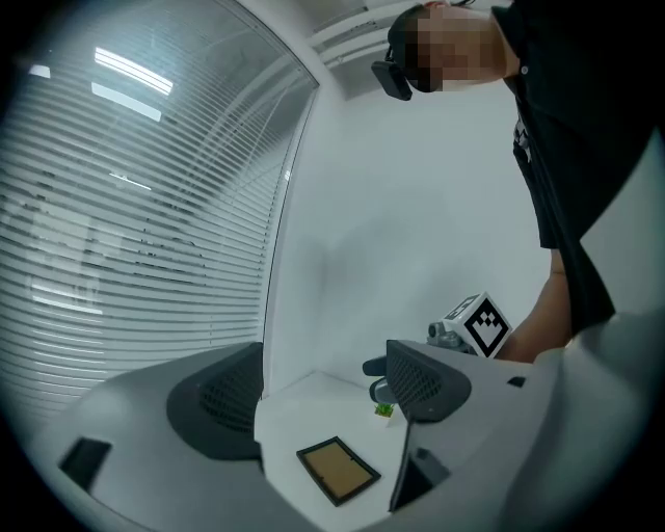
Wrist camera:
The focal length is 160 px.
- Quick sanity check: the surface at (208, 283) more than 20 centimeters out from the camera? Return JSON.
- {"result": true}
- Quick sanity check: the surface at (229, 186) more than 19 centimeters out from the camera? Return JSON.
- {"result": true}
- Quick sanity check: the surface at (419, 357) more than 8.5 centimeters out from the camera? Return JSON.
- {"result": false}
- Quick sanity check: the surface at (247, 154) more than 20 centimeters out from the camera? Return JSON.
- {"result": true}
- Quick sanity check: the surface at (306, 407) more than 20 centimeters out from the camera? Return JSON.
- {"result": true}
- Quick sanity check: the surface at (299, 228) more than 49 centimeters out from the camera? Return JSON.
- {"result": true}
